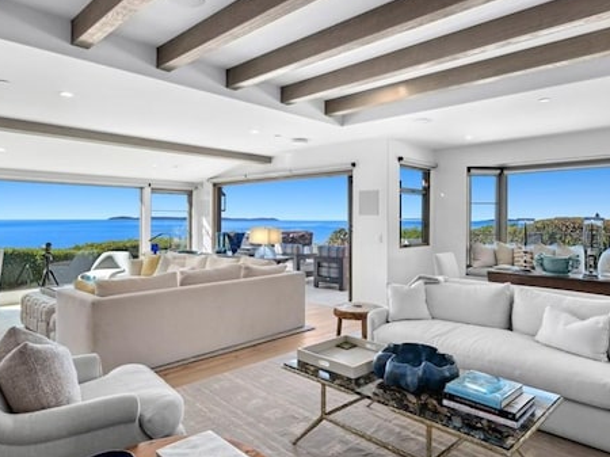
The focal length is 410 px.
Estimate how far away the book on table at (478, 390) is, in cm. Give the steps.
Opposite edges: (449, 381), (516, 396)
Physical size ≈ 32.1 cm
Size in the image = √((516 - 449)² + (396 - 381)²) = 69 px
Depth = focal length × physical size / size in the image = 410 × 32.1 / 69 = 190.7 cm
